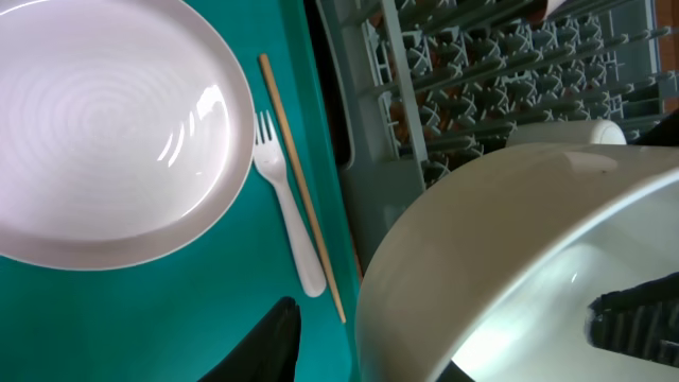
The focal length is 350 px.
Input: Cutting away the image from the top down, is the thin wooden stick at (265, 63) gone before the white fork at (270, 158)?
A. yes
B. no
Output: A.
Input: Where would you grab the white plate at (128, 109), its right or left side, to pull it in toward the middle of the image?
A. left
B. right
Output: B.
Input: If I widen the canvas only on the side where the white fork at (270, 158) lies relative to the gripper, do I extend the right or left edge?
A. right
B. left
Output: B.
